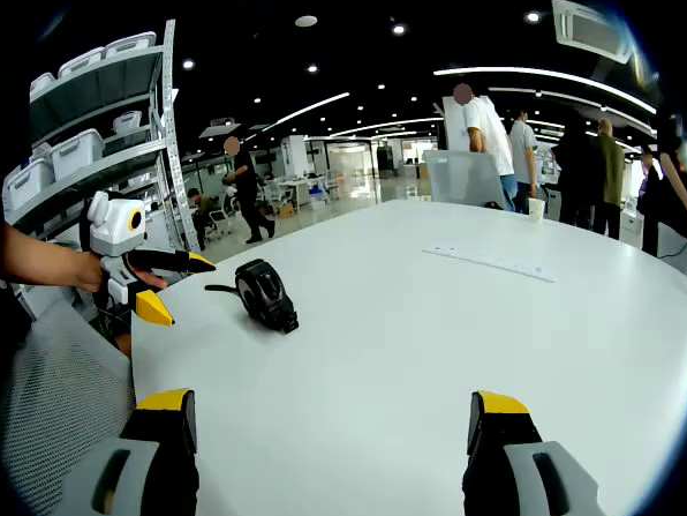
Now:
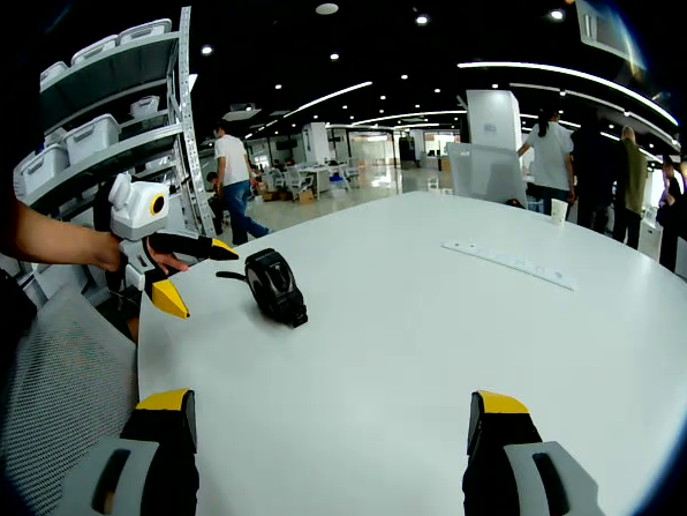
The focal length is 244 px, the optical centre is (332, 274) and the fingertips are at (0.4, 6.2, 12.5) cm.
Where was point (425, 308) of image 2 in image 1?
[412, 309]
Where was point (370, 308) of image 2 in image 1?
[358, 312]
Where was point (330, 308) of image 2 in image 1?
[320, 315]
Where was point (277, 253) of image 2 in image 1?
[266, 263]
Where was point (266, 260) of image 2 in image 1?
[256, 270]
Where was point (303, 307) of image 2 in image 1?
[293, 314]
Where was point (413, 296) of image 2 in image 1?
[399, 298]
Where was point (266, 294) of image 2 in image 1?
[258, 303]
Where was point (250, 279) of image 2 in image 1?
[241, 290]
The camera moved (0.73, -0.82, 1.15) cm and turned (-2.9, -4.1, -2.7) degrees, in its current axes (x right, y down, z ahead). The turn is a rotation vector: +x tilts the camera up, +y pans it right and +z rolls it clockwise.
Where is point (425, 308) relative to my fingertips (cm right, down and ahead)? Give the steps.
Same point in image 1: (412, 309)
Lens distortion: small
Corrected for the turn = (412, 309) rotated by (2.9, 4.1, 2.7) degrees = (430, 301)
Shift in y = 301 - 308 = -7 px, too small to triangulate
Depth by eye: about 29.5 cm
Right of the camera: about 11.9 cm
Down from the camera: about 4.4 cm
Offset = (right, down, depth) - fingertips = (11.9, 4.4, 29.5) - (0.4, 6.2, 12.5) = (11.5, -1.8, 17.0) cm
Would the fingertips close on that exact spot? no
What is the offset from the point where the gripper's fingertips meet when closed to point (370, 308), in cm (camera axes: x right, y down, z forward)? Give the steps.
Same point in image 1: (358, 312)
Lens distortion: small
Corrected for the turn = (358, 312) rotated by (2.9, 4.1, 2.7) degrees = (374, 301)
Shift in y = 301 - 308 = -7 px, too small to triangulate
Depth by eye: about 31.1 cm
Right of the camera = (x - centre x) * depth / focal length = (370 - 332) * 31.1 / 244 = 4.8 cm
Down from the camera = (y - centre y) * depth / focal length = (308 - 274) * 31.1 / 244 = 4.3 cm
Offset = (right, down, depth) - fingertips = (4.8, 4.3, 31.1) - (0.4, 6.2, 12.5) = (4.4, -1.9, 18.6) cm
Would the fingertips close on that exact spot? no
